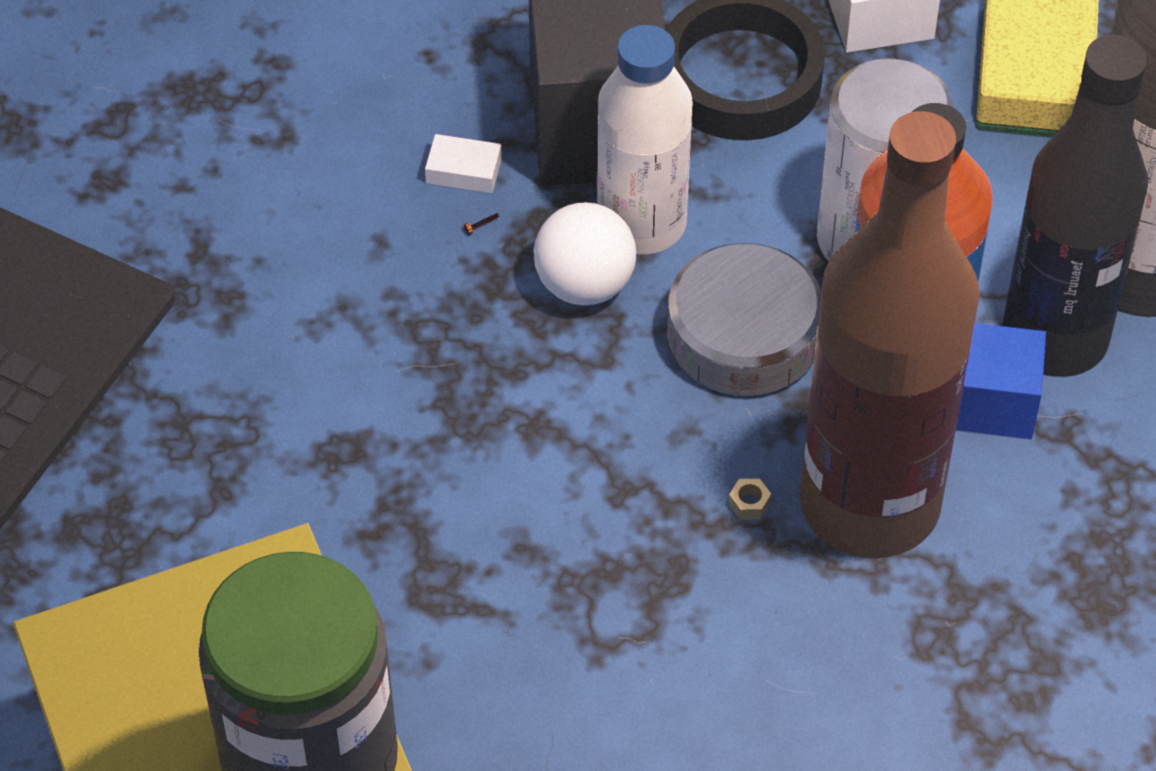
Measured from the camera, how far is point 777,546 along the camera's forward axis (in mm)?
1589

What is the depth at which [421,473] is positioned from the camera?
1616 millimetres

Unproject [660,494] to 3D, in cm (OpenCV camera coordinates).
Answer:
(4.4, 5.8, 160.9)

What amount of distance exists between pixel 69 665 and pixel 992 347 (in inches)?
20.47

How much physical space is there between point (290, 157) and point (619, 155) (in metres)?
0.218

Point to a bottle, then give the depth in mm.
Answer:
[1083, 215], 1538 mm

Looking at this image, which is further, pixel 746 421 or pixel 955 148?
pixel 746 421

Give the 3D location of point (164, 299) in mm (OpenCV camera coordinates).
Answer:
(-230, -48, 1670)

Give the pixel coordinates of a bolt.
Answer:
(483, 221)

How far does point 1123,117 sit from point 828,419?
0.690ft

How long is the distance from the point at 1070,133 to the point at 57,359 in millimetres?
561

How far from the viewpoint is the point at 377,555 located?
1587 mm

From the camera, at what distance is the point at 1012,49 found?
68.71 inches

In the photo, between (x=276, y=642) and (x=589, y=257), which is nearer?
(x=276, y=642)

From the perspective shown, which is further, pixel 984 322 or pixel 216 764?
pixel 984 322

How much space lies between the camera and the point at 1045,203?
154.8 centimetres

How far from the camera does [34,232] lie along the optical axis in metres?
1.696

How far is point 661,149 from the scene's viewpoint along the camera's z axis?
5.342ft

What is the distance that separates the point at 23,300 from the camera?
5.475 ft
